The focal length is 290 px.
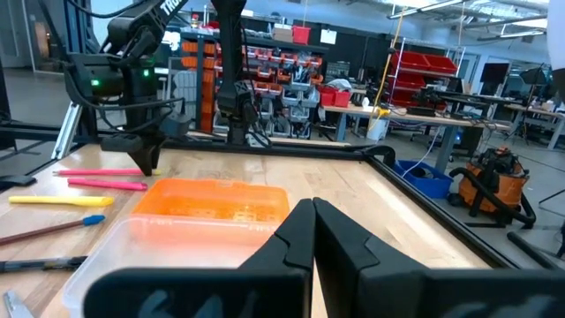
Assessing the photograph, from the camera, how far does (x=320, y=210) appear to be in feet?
0.300

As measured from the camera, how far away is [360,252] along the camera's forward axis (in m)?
0.064

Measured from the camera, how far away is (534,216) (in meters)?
2.307

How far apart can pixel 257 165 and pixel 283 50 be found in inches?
69.24

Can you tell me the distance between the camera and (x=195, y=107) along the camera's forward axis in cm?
264.2

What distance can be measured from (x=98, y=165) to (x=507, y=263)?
0.719 meters

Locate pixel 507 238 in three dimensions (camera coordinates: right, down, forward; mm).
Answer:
(1647, 583, 2076)

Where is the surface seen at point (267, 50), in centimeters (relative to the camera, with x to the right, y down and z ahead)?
(-12.3, -84.1, 218.9)

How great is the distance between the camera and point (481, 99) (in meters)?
3.355

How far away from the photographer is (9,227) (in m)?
0.363

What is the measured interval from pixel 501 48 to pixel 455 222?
5364 mm

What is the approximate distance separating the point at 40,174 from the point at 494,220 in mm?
2873

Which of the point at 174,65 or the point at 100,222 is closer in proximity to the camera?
the point at 100,222

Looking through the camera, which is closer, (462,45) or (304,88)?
(304,88)

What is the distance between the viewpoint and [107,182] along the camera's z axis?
0.496m

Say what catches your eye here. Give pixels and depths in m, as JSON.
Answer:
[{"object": "pen", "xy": [97, 172], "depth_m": 0.533}]

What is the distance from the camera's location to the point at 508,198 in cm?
225.7

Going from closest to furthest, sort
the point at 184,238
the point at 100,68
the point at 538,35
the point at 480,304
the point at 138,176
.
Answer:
the point at 480,304 → the point at 184,238 → the point at 100,68 → the point at 138,176 → the point at 538,35
